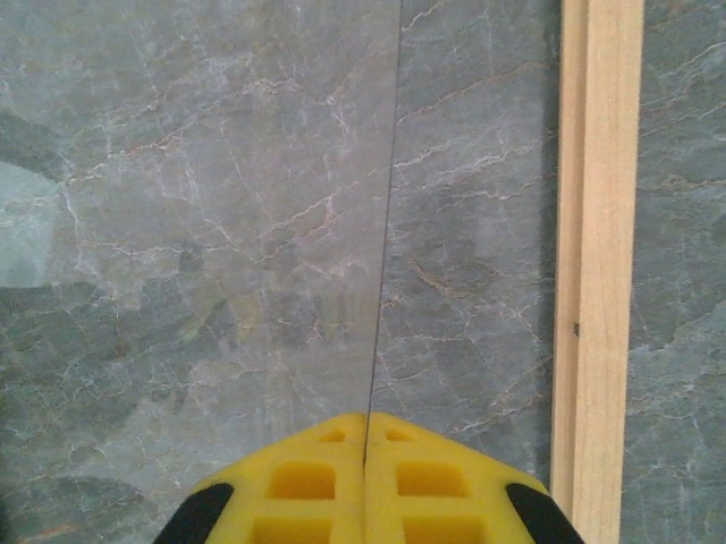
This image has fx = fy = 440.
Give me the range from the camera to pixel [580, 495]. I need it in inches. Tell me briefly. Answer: 7.3 inches from the camera.
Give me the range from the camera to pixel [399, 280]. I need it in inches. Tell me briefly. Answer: 7.9 inches from the camera.
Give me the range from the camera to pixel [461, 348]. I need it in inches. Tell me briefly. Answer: 7.9 inches from the camera.
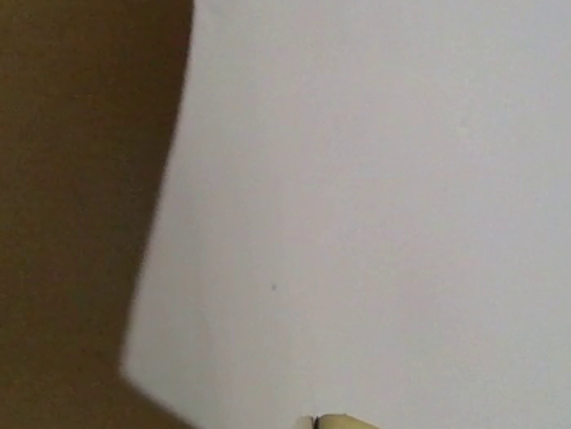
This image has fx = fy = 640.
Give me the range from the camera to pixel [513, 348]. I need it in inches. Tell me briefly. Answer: 9.2 inches from the camera.
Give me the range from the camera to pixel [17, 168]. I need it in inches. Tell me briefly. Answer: 6.0 inches from the camera.
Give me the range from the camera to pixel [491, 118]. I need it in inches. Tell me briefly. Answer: 9.1 inches from the camera.
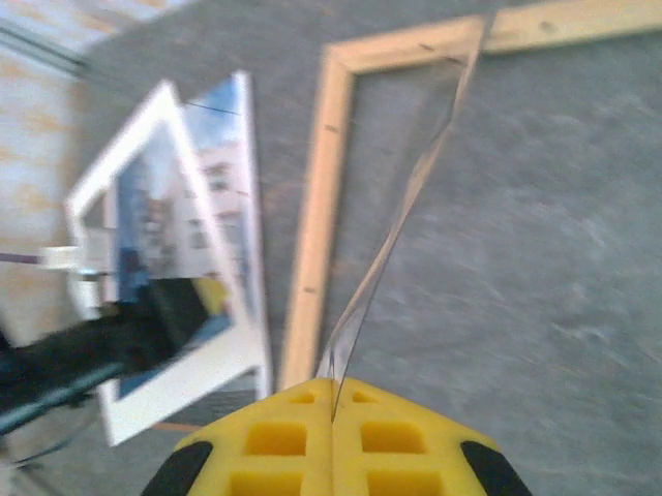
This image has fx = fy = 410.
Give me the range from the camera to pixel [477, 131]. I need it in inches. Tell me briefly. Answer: 12.6 inches from the camera.
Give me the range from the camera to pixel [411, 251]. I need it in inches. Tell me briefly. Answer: 13.5 inches from the camera.
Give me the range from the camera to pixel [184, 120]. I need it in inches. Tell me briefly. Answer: 20.6 inches from the camera.
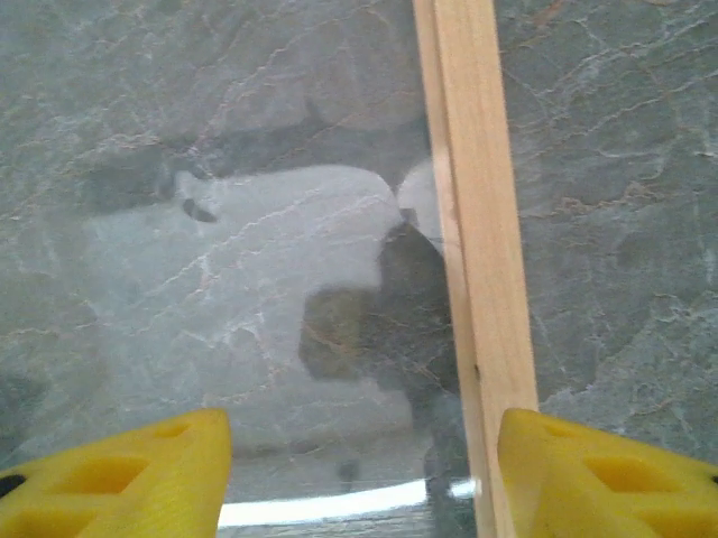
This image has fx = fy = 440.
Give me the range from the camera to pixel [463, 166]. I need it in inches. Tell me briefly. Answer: 5.5 inches from the camera.
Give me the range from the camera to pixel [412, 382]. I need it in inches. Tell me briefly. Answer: 6.8 inches from the camera.
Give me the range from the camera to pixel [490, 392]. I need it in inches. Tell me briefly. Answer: 5.7 inches from the camera.
